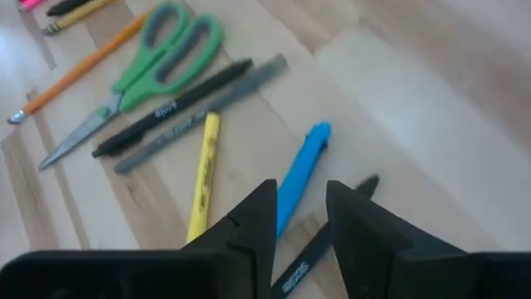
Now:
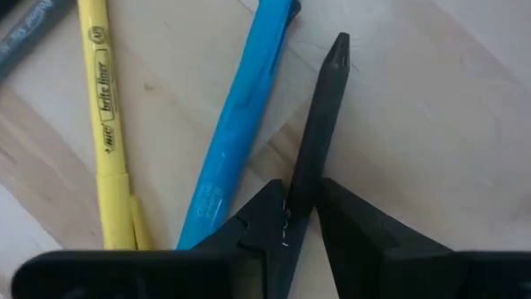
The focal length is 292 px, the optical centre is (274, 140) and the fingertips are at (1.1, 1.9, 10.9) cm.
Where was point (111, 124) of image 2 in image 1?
[205, 194]
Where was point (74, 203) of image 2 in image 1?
[167, 241]
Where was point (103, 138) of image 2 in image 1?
[199, 201]
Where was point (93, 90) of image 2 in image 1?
[201, 172]
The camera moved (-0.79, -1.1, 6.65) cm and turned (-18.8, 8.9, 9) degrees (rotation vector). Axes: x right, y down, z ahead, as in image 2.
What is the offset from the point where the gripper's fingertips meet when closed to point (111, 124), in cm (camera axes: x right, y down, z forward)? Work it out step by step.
Same point in image 1: (205, 194)
Lens distortion: small
Corrected for the turn = (205, 194) rotated by (18.8, -8.9, -9) degrees = (158, 112)
Shift in x = 158 - 111 = 47 px
Pixels from centre = 158 - 274 = -116 px
Depth = (focal length * move right - pixels from centre * move ahead) / shift = (292 * (-0.79) - (-116) * 6.65) / 47 = (-230.68 - (-771.4)) / 47 = 540.72 / 47 = 11.5 cm
Right of the camera = (x - centre x) * depth / focal length = (111 - 274) * 11.5 / 292 = -6.4 cm
Down from the camera = (y - centre y) * depth / focal length = (124 - 140) * 11.5 / 292 = -0.6 cm
Offset = (right, down, depth) - fingertips = (-6.4, -0.6, 11.5) - (1.1, 1.9, 10.9) = (-7.5, -2.5, 0.6) cm
Would the fingertips close on that exact spot? no
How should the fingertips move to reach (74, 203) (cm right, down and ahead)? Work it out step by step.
Same point in image 1: (167, 241)
Lens distortion: small
Corrected for the turn = (167, 241) rotated by (18.8, -8.9, -9) degrees = (131, 164)
Shift in x = 131 - 74 = 57 px
Pixels from centre = 131 - 274 = -143 px
Depth = (focal length * move right - pixels from centre * move ahead) / shift = (292 * (-0.79) - (-143) * 6.65) / 57 = (-230.68 - (-950.95)) / 57 = 720.27 / 57 = 12.6 cm
Right of the camera: about -8.8 cm
Down from the camera: about 2.7 cm
Offset = (right, down, depth) - fingertips = (-8.8, 2.7, 12.6) - (1.1, 1.9, 10.9) = (-9.9, 0.8, 1.7) cm
Would the fingertips close on that exact spot? no
